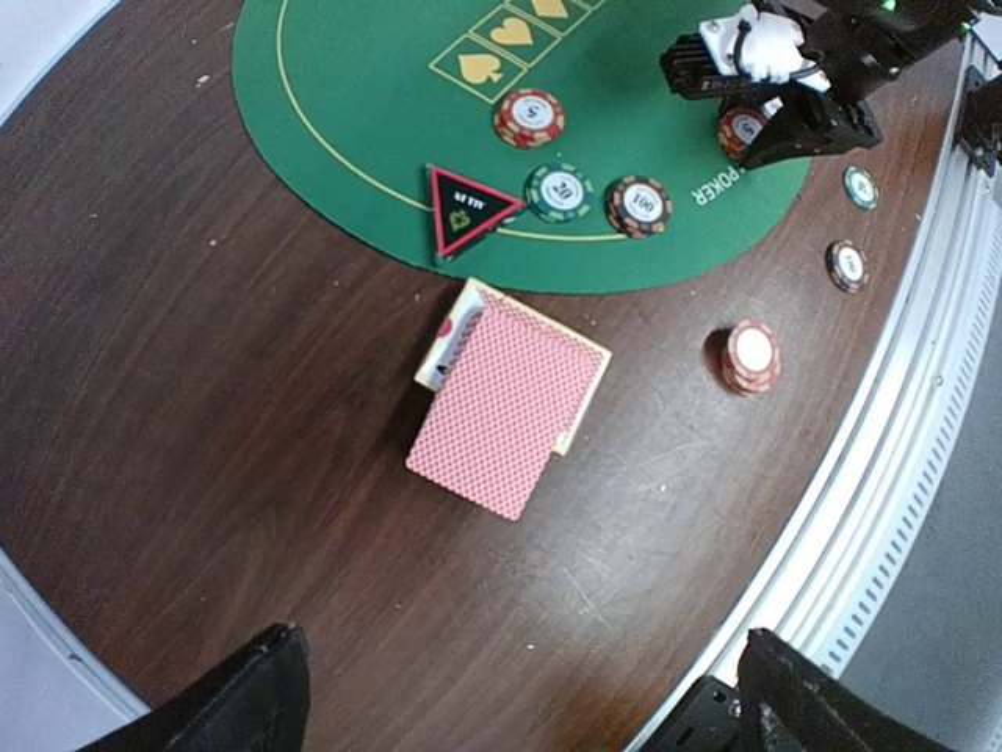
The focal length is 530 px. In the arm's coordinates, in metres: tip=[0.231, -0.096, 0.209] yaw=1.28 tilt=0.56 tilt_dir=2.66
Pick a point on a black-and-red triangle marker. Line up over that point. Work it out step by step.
Black-and-red triangle marker: pixel (472, 207)
Where the gripper would land: (478, 529)
Offset right in the image ≈ -0.008 m
Offset up in the image ≈ 0.187 m
Image right, in the arm's axes = (cos(yaw), sin(yaw)) = (cos(1.28), sin(1.28)) = (0.287, 0.958)
Image up, in the arm's axes = (-sin(yaw), cos(yaw)) = (-0.958, 0.287)
Move = offset right * image right + offset up * image up = -0.008 * (0.287, 0.958) + 0.187 * (-0.958, 0.287) = (-0.181, 0.046) m
New position = tip + move = (0.231, -0.096) + (-0.181, 0.046) = (0.050, -0.050) m
Distance to move = sqrt((-0.181)^2 + 0.046^2) = 0.187 m
Lined up before the move (within 0.02 m)? 0.187 >= 0.02, so no
